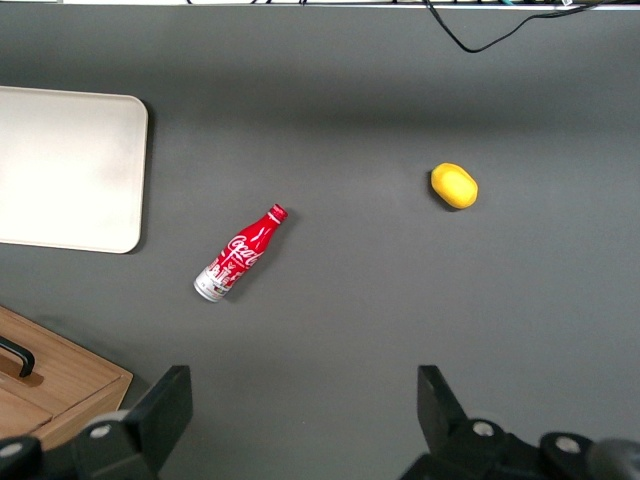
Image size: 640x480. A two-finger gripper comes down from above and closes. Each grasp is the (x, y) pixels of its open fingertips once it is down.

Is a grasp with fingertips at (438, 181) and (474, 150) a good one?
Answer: No

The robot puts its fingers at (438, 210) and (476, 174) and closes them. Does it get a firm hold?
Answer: Yes

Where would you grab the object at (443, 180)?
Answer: [[433, 166], [469, 208]]

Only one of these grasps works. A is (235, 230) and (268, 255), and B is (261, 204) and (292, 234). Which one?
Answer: A

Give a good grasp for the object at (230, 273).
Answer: [[228, 237], [259, 268]]

